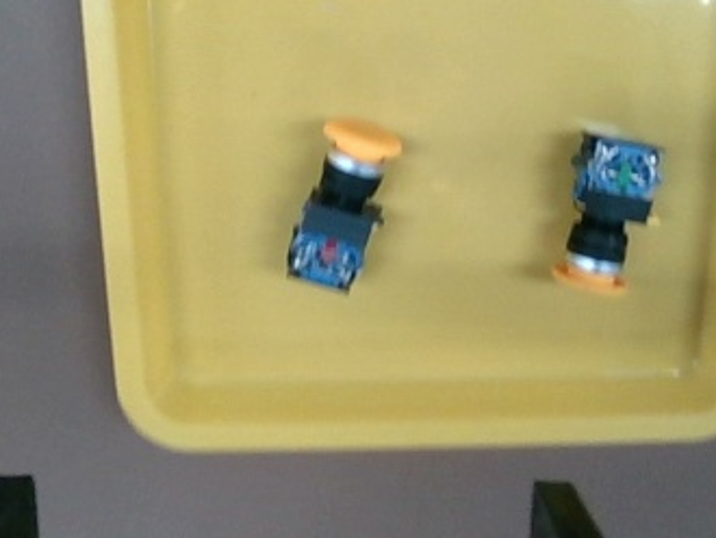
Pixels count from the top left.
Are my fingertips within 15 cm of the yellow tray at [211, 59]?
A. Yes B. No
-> B.
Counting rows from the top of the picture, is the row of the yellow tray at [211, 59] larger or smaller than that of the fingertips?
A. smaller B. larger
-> A.
